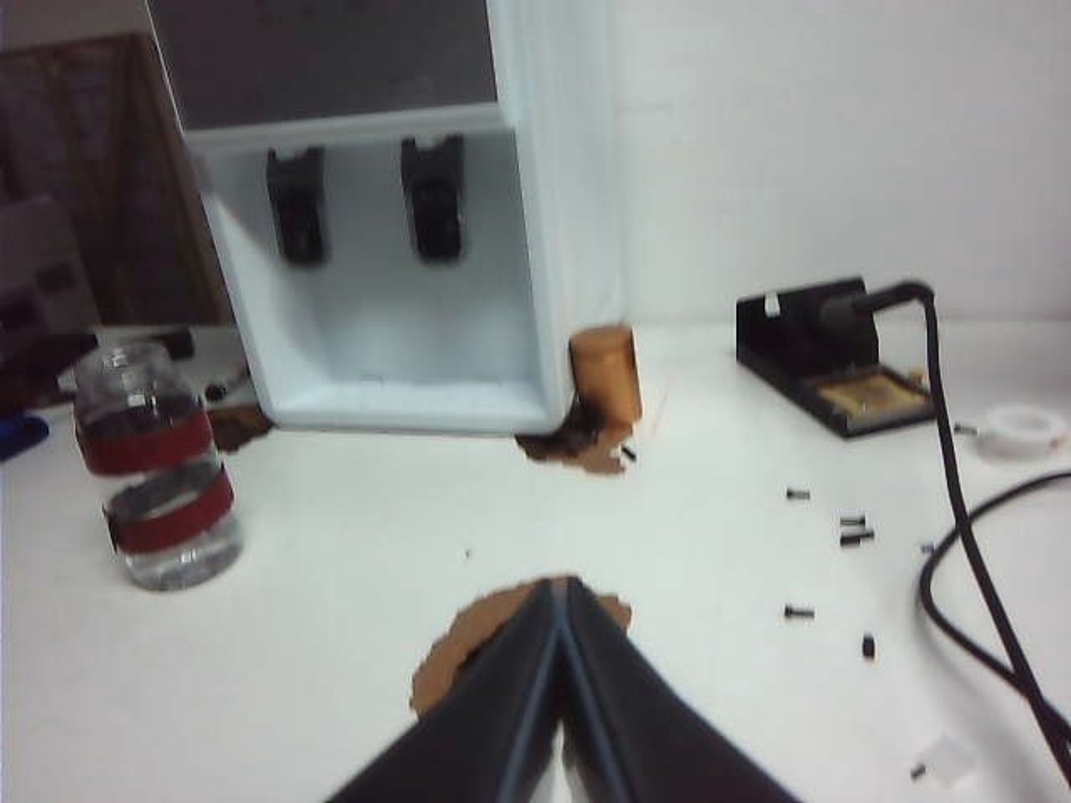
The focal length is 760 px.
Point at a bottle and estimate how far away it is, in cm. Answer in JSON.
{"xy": [143, 430], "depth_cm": 38.6}
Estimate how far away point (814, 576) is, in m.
0.390
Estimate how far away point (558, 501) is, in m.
0.473
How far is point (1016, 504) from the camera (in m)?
0.427
